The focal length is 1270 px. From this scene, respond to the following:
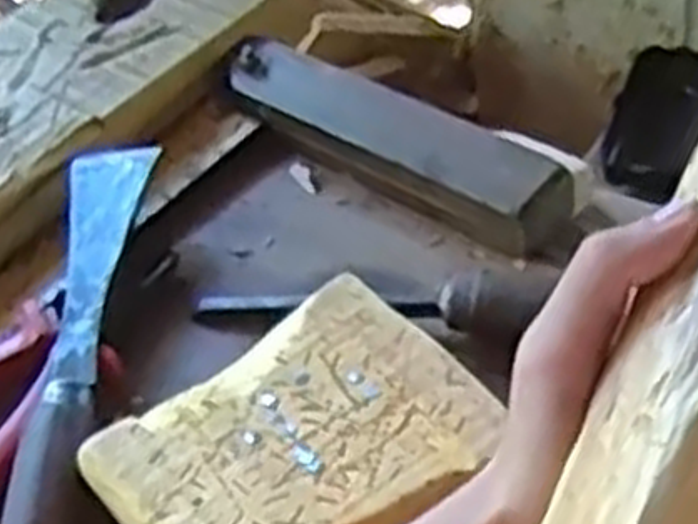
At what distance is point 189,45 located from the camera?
654mm

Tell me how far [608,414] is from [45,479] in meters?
0.232

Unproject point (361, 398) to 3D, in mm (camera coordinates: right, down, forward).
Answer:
(5, 50, 466)

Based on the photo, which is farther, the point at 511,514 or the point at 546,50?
the point at 546,50

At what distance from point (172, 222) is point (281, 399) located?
161 millimetres

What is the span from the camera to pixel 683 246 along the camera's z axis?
13.87 inches

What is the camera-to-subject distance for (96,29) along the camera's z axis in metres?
0.668

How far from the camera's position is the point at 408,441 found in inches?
17.56

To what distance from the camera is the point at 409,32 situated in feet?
2.751

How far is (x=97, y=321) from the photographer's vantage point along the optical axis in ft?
1.753

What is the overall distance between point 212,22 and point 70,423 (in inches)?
10.00

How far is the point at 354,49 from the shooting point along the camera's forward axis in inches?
31.94

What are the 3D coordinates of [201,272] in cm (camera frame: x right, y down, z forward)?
(-6.6, 0.5, 57.5)

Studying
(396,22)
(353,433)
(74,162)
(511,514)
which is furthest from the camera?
(396,22)

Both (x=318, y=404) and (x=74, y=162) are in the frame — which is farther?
(x=74, y=162)

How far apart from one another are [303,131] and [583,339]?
0.300m

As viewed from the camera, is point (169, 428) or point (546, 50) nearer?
point (169, 428)

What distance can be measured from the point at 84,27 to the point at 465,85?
1.149ft

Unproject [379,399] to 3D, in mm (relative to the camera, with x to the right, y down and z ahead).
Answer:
(11, 50, 463)

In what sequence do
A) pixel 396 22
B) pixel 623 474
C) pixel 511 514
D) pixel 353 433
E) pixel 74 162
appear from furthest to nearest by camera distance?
pixel 396 22 > pixel 74 162 > pixel 353 433 > pixel 511 514 > pixel 623 474

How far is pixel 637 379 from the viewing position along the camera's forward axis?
0.336 metres

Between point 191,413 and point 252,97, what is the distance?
215mm

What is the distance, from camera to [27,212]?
59.9 centimetres
